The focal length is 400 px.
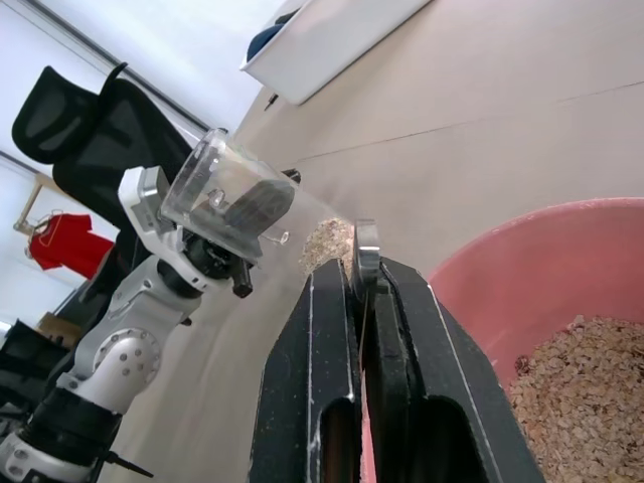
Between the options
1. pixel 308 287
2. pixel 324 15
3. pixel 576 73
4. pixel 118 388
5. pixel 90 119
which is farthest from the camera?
pixel 90 119

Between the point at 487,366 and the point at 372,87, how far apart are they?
40.0cm

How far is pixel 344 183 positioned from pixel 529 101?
0.160m

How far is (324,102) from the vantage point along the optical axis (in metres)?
0.502

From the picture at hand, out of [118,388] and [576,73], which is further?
[118,388]

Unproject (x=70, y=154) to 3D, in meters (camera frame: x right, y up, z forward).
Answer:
(-0.656, 0.234, 1.059)

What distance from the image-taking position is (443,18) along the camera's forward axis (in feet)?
1.233

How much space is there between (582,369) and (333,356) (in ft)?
0.421

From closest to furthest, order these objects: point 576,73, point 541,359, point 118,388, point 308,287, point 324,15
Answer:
point 308,287
point 541,359
point 576,73
point 118,388
point 324,15

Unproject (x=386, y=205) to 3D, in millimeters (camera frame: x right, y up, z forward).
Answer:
(51, 26, 289)

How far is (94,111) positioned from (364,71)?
2.717 feet

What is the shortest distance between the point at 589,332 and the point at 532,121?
0.440ft

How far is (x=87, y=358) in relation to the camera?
0.988 feet

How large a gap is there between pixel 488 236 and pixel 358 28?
0.370m

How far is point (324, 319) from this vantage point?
6.9 cm

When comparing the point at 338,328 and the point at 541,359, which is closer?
the point at 338,328

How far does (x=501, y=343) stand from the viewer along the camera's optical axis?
0.160 metres

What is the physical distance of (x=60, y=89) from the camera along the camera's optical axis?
3.103 feet

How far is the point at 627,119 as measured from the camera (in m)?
0.186

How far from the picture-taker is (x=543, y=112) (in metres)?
0.225

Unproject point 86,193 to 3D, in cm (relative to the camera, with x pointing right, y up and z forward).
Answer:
(-65.7, 13.7, 113.2)

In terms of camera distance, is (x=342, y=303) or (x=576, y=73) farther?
(x=576, y=73)

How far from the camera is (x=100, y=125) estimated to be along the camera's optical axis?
1023 mm
